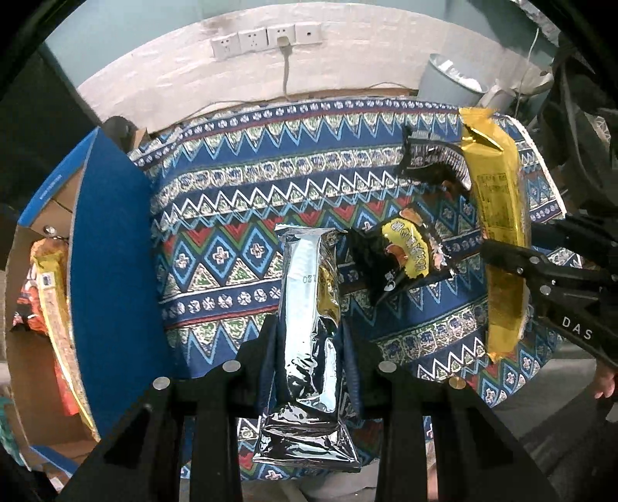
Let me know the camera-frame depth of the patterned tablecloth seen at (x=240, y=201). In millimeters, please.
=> About 222 millimeters.
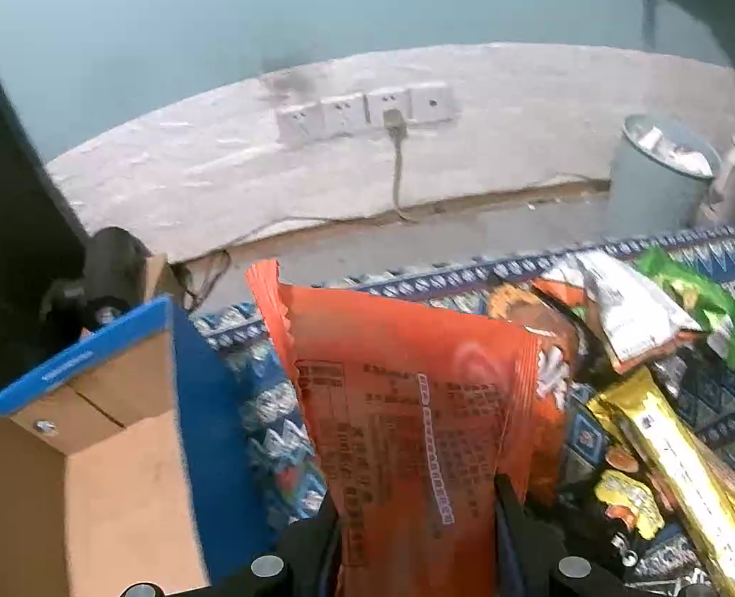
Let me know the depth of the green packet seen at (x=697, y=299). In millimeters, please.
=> About 309 millimeters.
